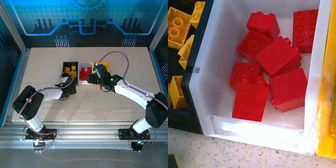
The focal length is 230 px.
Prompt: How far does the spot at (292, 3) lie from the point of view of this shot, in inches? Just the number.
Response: 10

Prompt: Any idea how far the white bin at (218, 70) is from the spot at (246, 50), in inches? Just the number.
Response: 2

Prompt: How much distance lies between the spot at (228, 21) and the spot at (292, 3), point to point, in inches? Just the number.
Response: 3

